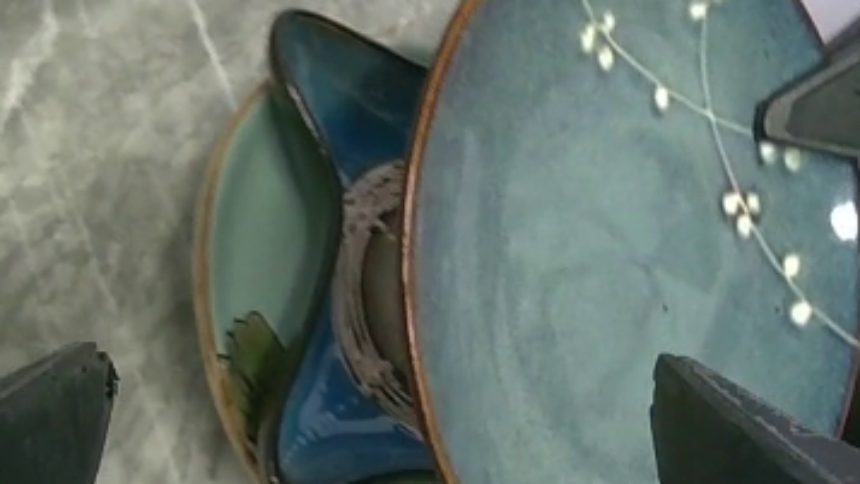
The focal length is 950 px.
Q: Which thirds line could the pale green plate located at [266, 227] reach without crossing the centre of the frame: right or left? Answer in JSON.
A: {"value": "left"}
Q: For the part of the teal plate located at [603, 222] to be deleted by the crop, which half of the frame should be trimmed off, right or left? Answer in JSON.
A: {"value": "right"}
